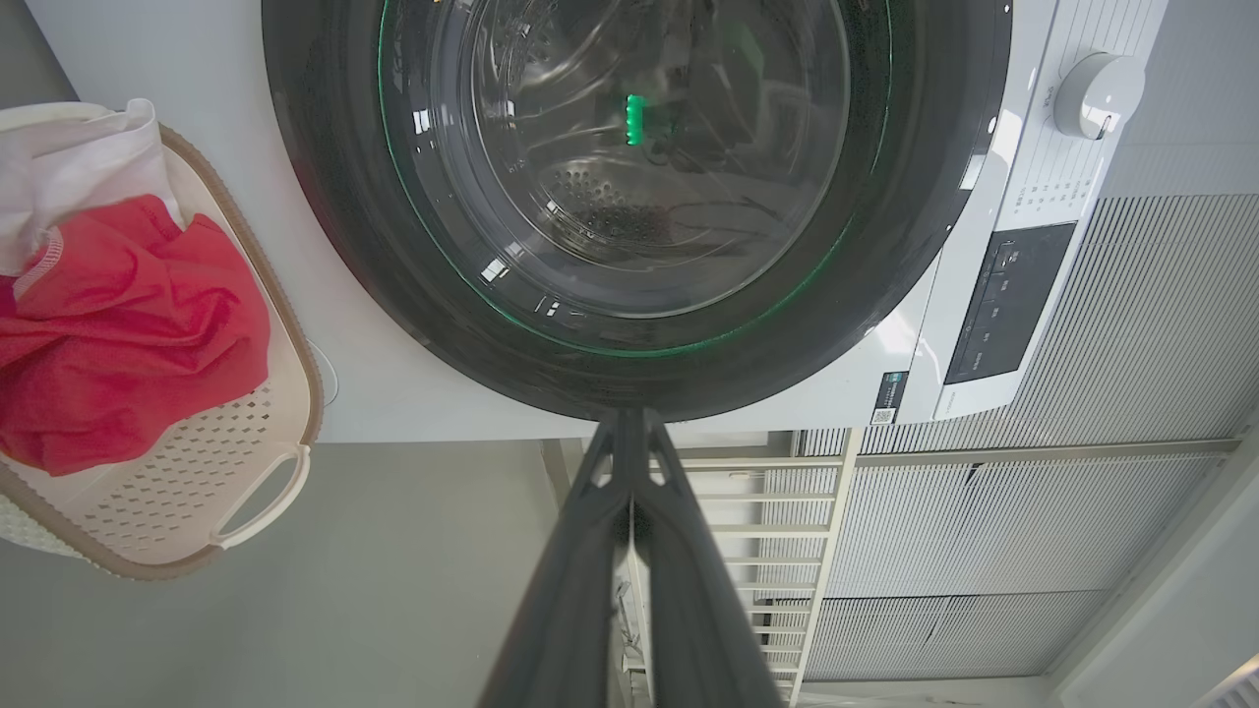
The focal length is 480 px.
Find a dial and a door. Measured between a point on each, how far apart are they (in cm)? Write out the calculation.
Dial: at (1096, 92), depth ≈ 32.8 cm
Door: at (926, 196), depth ≈ 33.7 cm
Offset in the image plane ≈ 14.7 cm
Depth offset = 33.7 - 32.8 = 0.9 cm
Distance = √(offset in the image plane² + depth offset²) = √(14.7² + 0.9²) = 14.7 cm
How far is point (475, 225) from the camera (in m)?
0.41
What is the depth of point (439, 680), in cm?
93.6
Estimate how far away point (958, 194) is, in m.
0.33
